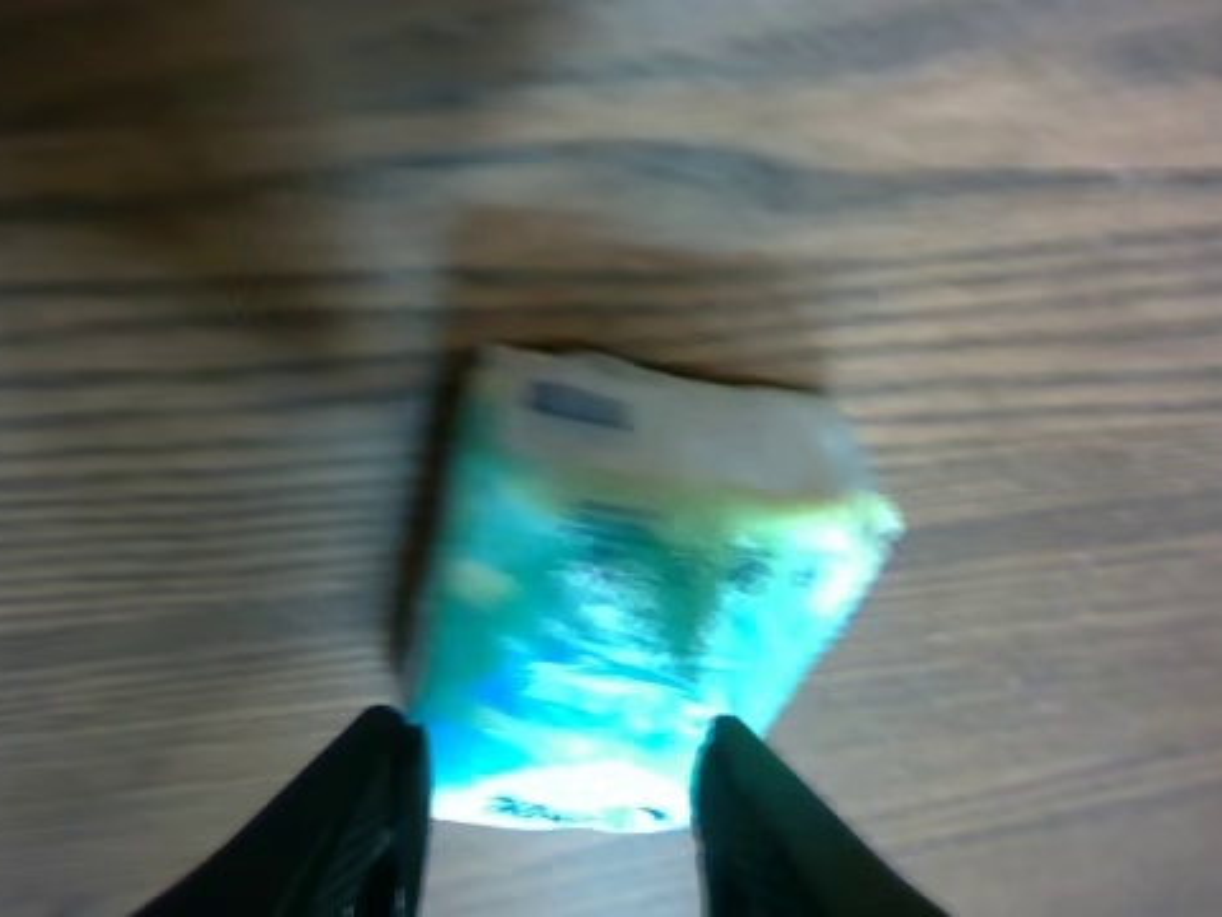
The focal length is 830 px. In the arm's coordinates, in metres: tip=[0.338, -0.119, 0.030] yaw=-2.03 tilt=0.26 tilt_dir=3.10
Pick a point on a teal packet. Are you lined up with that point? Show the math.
Teal packet: at (668, 523)
Spot straight below the gripper: (538, 673)
Offset right in the picture ≈ 0.015 m
Offset up in the picture ≈ 0.020 m
Picture right, in the arm's axes = (cos(yaw), sin(yaw)) = (cos(-2.03), sin(-2.03)) = (-0.443, -0.896)
Picture up, in the arm's axes = (-sin(yaw), cos(yaw)) = (0.896, -0.443)
Move = offset right · picture right + offset up · picture up = 0.015 · (-0.443, -0.896) + 0.020 · (0.896, -0.443) = (0.011, -0.022) m
Goal = tip + move = (0.338, -0.119) + (0.011, -0.022) = (0.349, -0.141) m
Length of the move = √(0.011² + (-0.022)²) = 0.025 m
Lined up (within 0.02 m)? 0.025 ≥ 0.02, so no
